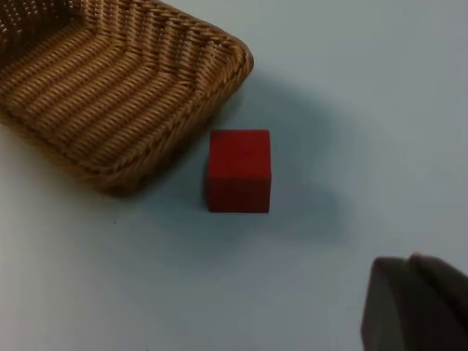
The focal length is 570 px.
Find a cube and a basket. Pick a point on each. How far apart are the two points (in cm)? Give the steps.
Cube: at (240, 169), depth ≈ 43.8 cm
Basket: at (110, 78), depth ≈ 58.2 cm
Gap across the image ≈ 15.0 cm
Depth gap = 58.2 − 43.8 = 14.4 cm
Distance = √(gap across the image² + depth gap²) = √(15.0² + 14.4²) = 20.8 cm
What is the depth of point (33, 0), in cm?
61.7
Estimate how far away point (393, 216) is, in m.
0.462
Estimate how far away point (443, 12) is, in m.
0.628
